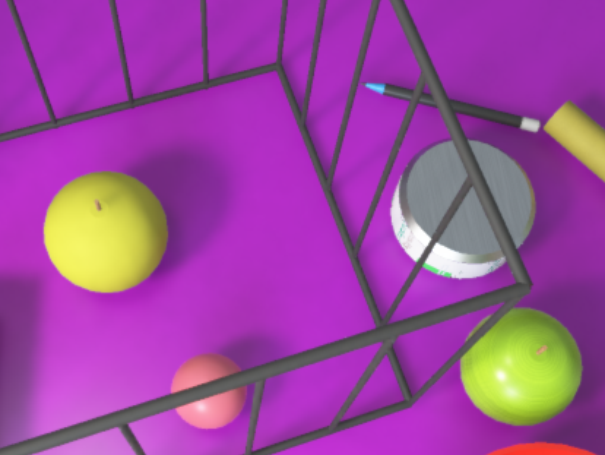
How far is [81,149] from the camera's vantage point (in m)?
0.560

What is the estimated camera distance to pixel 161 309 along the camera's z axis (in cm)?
52.3

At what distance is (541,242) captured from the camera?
0.562 m

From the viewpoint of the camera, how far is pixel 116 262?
0.476m

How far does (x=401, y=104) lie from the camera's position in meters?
0.593

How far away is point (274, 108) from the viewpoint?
1.914ft

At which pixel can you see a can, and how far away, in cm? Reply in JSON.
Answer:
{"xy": [469, 224], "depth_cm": 52.3}

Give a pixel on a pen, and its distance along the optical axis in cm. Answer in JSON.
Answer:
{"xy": [459, 107], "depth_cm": 58.7}
